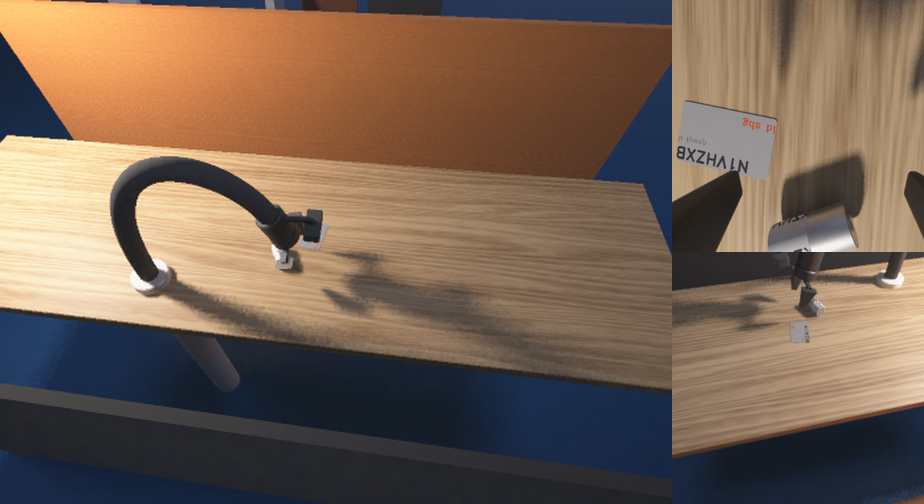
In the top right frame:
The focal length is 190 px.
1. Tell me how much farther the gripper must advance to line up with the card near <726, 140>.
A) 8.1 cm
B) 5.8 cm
B
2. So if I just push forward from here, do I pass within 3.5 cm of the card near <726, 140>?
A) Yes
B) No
B
